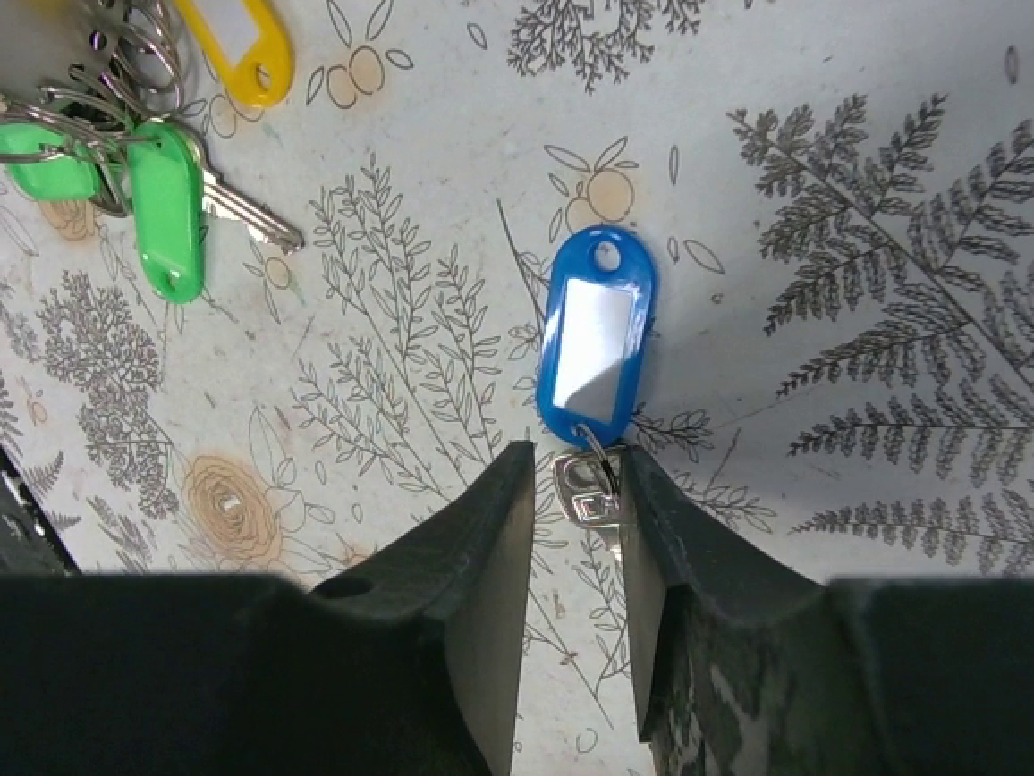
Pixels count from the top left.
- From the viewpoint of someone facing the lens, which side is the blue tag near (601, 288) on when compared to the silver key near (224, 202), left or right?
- Left.
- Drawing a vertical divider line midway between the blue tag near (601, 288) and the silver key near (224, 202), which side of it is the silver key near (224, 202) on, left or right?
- Left.
